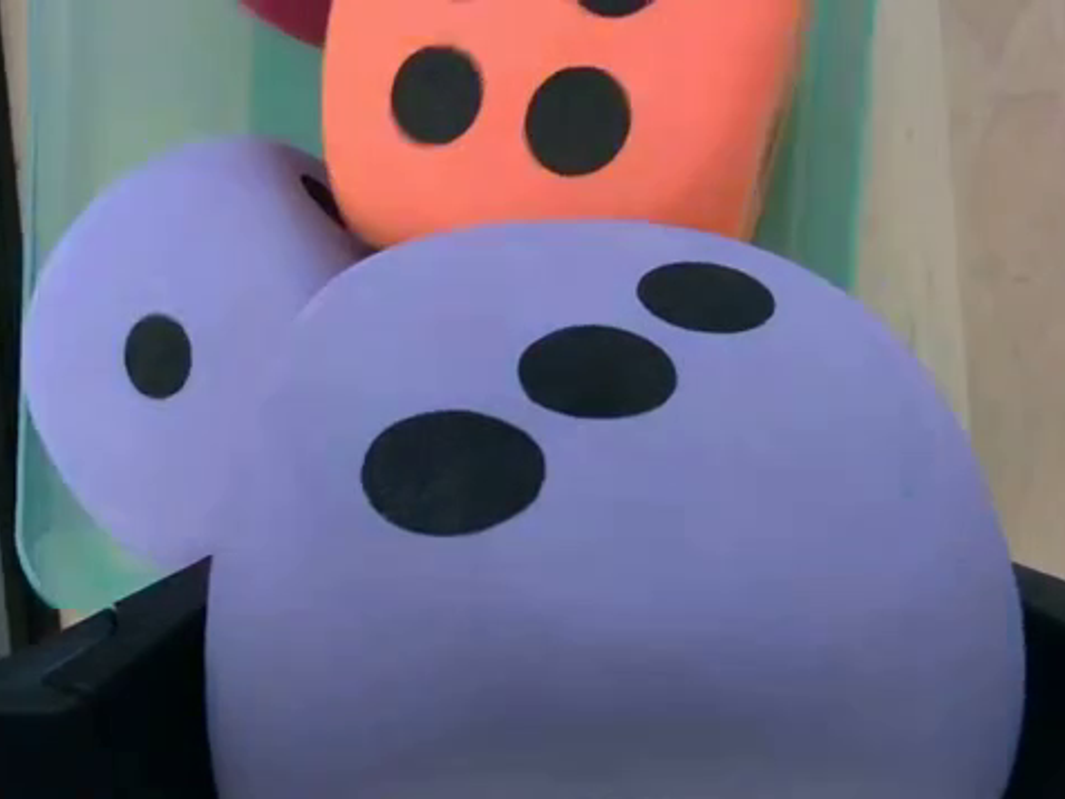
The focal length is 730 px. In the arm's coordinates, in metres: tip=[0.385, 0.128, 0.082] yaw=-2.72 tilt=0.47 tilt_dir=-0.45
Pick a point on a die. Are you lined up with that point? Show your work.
Die: pixel (204, 247)
Where the gripper would land: (578, 537)
Offset right in the picture ≈ -0.067 m
Offset up in the picture ≈ 0.049 m
Picture right, in the arm's axes = (cos(yaw), sin(yaw)) = (cos(-2.72), sin(-2.72)) = (-0.912, -0.409)
Picture up, in the arm's axes = (-sin(yaw), cos(yaw)) = (0.409, -0.912)
Move = offset right * picture right + offset up * picture up = -0.067 * (-0.912, -0.409) + 0.049 * (0.409, -0.912) = (0.081, -0.017) m
Target = tip + move = (0.385, 0.128) + (0.081, -0.017) = (0.466, 0.111) m
Distance to move = sqrt(0.081^2 + (-0.017)^2) = 0.083 m
Lined up (within 0.02 m)? 0.083 >= 0.02, so no
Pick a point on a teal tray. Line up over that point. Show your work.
Teal tray: pixel (159, 74)
Where the gripper would land: (578, 537)
Offset right in the picture ≈ -0.146 m
Offset up in the picture ≈ 0.122 m
Picture right, in the arm's axes = (cos(yaw), sin(yaw)) = (cos(-2.72), sin(-2.72)) = (-0.912, -0.409)
Picture up, in the arm's axes = (-sin(yaw), cos(yaw)) = (0.409, -0.912)
Move = offset right * picture right + offset up * picture up = -0.146 * (-0.912, -0.409) + 0.122 * (0.409, -0.912) = (0.183, -0.052) m
Target = tip + move = (0.385, 0.128) + (0.183, -0.052) = (0.568, 0.076) m
Distance to move = sqrt(0.183^2 + (-0.052)^2) = 0.190 m
Lined up before the move (within 0.02 m)? 0.190 >= 0.02, so no
